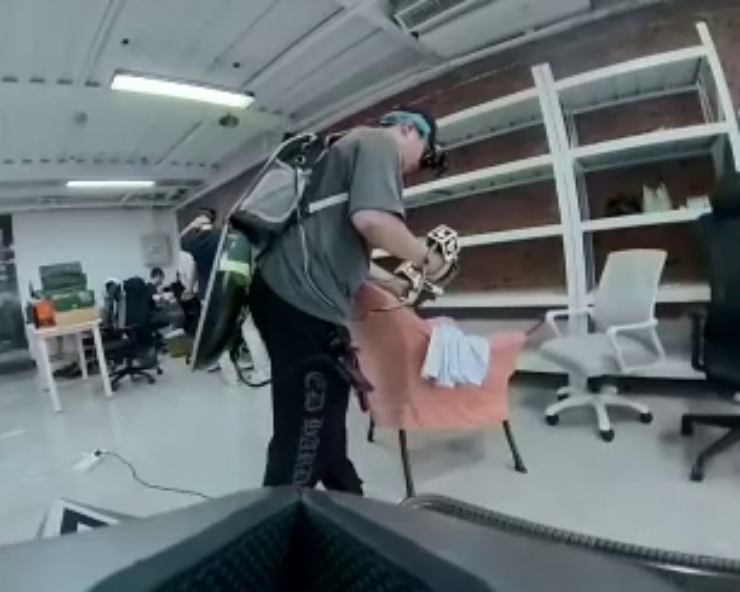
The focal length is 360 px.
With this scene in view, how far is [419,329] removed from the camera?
1156 mm

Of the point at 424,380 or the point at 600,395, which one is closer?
the point at 424,380

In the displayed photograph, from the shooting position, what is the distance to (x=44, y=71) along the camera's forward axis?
5.585 ft

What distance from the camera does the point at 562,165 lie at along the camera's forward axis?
70.79 inches

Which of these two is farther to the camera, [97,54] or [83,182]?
[83,182]

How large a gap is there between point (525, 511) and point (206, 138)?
4188mm

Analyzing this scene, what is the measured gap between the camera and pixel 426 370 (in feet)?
3.68

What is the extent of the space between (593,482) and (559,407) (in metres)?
0.49

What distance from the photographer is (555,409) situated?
159.5cm

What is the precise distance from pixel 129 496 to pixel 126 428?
0.86 metres

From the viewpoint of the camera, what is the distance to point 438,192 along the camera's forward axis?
2429mm

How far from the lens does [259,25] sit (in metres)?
2.08

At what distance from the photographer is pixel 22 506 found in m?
0.99

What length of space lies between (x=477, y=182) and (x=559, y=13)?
4.162 feet

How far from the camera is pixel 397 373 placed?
1.18 meters

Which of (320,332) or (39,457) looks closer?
(320,332)

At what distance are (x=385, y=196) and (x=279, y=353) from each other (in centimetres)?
45.9

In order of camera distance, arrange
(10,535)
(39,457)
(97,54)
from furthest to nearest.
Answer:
(97,54) > (39,457) > (10,535)

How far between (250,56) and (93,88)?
1.26m

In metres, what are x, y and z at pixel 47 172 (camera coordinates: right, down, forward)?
(-3.526, -1.428, 2.998)

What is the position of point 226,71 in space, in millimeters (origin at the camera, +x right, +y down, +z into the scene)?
(-1106, -1848, 2545)

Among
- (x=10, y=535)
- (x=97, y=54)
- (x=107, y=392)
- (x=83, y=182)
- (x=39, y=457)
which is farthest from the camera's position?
(x=83, y=182)

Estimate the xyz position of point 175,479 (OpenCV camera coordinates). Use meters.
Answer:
(-0.840, 0.828, 1.369)
